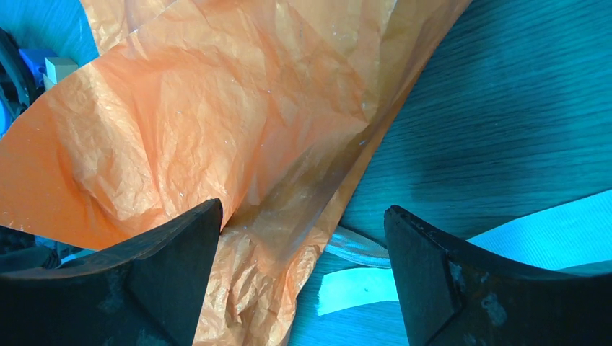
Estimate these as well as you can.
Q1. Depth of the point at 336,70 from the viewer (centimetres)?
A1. 12.7 cm

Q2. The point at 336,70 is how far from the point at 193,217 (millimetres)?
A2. 81 mm

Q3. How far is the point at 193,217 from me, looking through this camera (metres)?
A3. 0.118 m

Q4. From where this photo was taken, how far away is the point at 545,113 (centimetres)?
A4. 11.7 cm

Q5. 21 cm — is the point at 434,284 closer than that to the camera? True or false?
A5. True

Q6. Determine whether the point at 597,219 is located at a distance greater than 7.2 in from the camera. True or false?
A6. False

